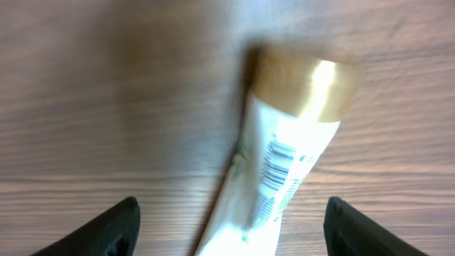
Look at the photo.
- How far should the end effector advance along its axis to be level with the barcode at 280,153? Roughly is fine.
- around 26 millimeters
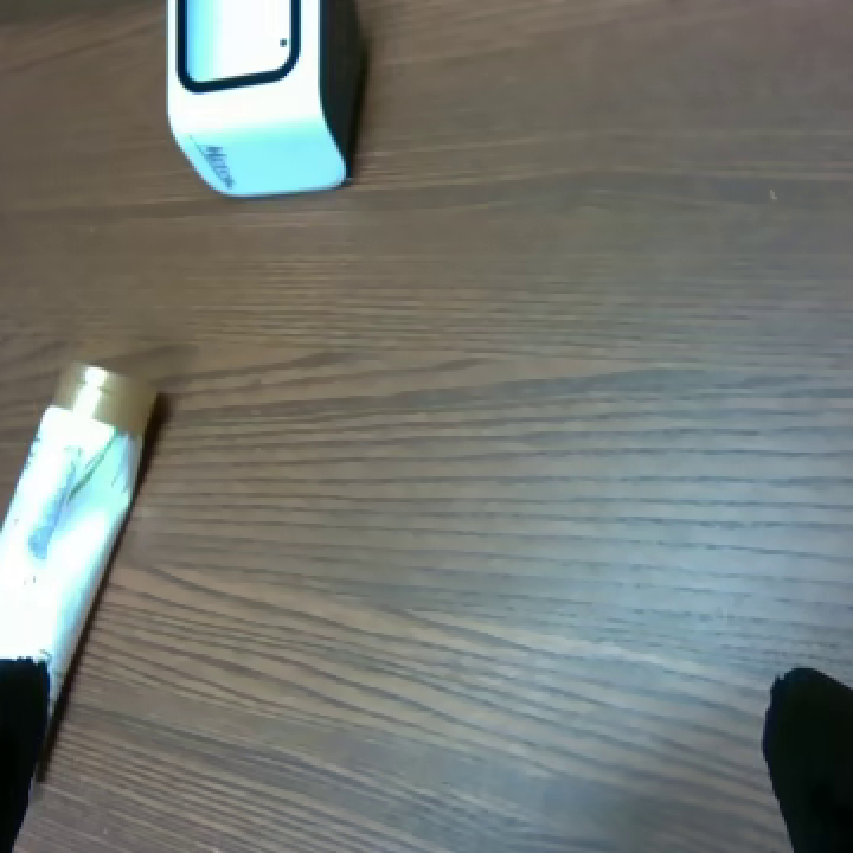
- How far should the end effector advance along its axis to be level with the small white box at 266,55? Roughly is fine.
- around 350 millimeters
